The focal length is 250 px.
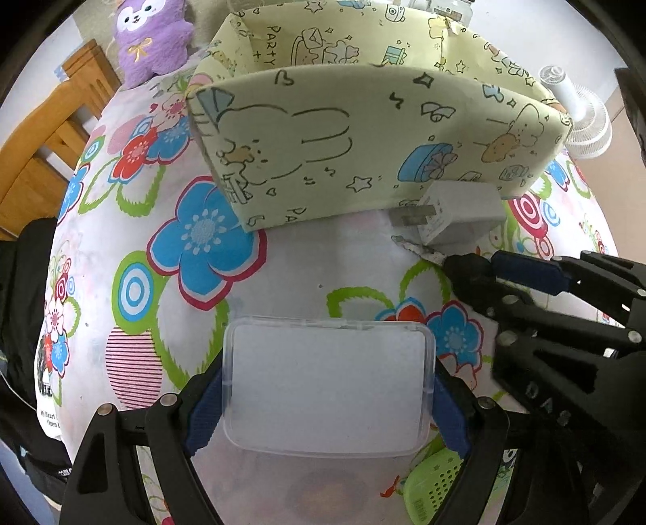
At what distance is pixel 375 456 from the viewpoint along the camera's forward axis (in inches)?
3.10

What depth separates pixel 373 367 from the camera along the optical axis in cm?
8.6

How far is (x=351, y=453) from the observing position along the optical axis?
0.258 feet

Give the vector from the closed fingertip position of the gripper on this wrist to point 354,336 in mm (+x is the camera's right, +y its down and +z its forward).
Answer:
(11, -15, -41)

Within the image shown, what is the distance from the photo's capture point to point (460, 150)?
90 millimetres

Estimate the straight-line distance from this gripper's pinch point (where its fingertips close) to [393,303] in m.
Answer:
0.044

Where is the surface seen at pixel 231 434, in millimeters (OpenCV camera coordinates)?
(-38, 62, 82)

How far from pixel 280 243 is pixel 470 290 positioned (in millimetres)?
109

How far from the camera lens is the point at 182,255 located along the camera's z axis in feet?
0.452

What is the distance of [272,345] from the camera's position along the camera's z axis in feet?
0.293

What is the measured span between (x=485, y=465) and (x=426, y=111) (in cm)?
11.4

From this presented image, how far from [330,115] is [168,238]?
13.2 centimetres

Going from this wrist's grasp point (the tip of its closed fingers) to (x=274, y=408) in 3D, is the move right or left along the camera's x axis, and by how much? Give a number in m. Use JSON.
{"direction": "left", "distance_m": 0.019}

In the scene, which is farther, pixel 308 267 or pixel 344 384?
pixel 308 267

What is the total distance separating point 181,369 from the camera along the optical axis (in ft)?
0.396

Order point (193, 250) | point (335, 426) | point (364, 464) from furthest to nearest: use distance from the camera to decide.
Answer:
point (193, 250) → point (364, 464) → point (335, 426)

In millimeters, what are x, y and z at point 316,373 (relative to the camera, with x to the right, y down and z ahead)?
(-3, 33, 86)

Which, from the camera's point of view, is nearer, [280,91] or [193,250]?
[280,91]

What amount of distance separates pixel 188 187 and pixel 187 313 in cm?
9.2

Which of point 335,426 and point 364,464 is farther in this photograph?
point 364,464

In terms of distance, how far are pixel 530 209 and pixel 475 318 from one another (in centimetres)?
12.7

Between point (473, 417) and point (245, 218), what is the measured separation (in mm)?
134

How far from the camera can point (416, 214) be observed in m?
0.139

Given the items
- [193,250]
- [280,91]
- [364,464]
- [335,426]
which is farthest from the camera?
[193,250]

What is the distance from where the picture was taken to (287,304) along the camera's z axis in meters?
0.132

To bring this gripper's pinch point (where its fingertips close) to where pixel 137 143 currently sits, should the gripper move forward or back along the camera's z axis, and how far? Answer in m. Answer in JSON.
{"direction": "forward", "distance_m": 0.039}

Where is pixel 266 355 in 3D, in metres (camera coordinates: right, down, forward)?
(-0.022, 0.028, 0.088)
